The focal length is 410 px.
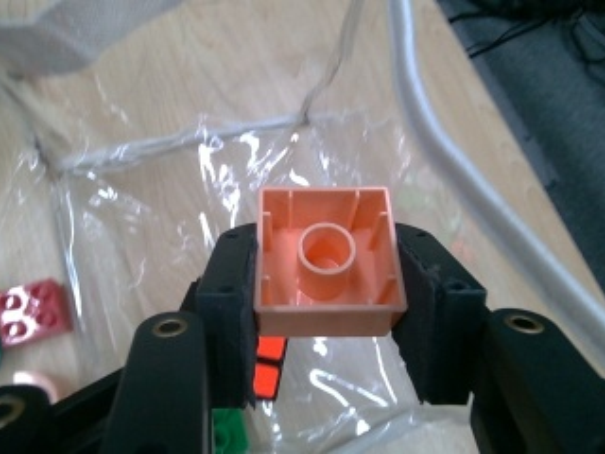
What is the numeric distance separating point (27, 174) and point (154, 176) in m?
0.083

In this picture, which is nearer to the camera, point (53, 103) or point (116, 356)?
point (116, 356)

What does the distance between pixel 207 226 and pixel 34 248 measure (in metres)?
0.110

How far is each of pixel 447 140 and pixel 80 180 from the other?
29.8 cm

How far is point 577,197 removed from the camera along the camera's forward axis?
4.049 feet

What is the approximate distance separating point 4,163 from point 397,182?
0.289 m

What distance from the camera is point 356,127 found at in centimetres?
34.8

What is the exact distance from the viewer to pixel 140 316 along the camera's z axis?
0.260m

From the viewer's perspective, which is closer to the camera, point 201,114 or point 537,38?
point 201,114

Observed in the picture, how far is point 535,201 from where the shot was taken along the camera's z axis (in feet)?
1.211

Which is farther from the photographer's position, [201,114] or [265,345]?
[201,114]

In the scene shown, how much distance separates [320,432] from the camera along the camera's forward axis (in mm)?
263

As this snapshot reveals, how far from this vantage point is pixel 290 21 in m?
0.369

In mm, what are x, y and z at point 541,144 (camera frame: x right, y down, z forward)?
(728, -251, 1271)

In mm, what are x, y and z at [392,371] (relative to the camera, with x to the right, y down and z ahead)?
(62, 101, 287)

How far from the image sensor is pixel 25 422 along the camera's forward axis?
0.163 feet

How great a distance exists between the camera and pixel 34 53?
131 millimetres
